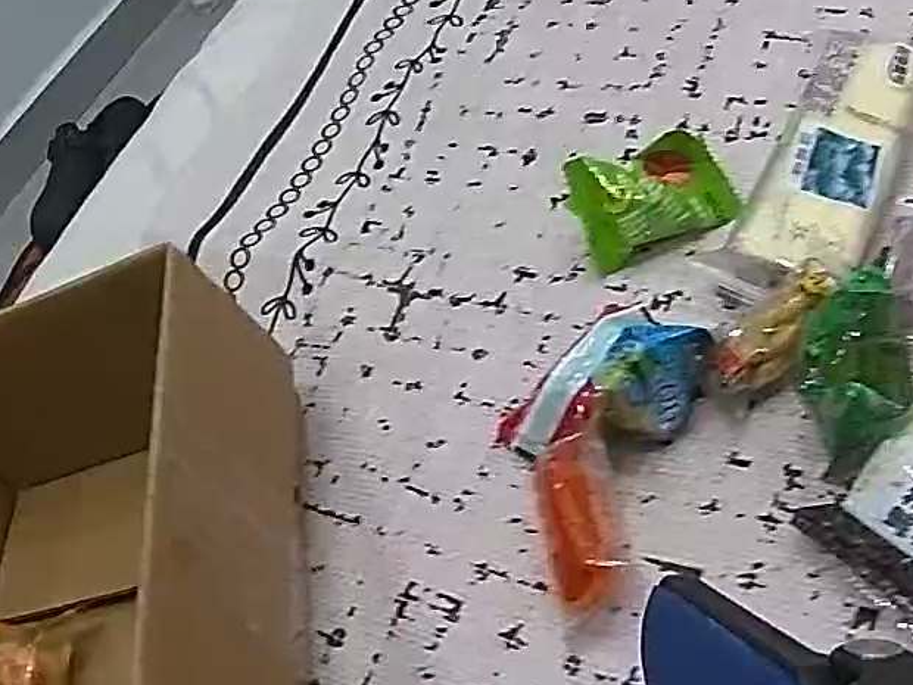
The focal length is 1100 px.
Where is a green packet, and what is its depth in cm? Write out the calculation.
Pixel: (648, 195)
Opposite edges: (632, 156), (671, 248)
Apparent size = sqrt((671 - 632)^2 + (248 - 156)^2) = 100 px
Real size: about 3.7 cm
Distance = focal length * real size / apparent size = 1100 * 3.7 / 100 = 40.7 cm
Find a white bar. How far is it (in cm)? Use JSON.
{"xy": [840, 158], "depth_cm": 34.8}
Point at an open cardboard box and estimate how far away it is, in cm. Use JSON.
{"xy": [228, 467], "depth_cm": 34.8}
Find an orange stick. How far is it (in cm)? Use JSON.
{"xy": [577, 526], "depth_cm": 31.8}
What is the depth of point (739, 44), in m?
0.434
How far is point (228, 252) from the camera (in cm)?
51.0
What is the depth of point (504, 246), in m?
0.433
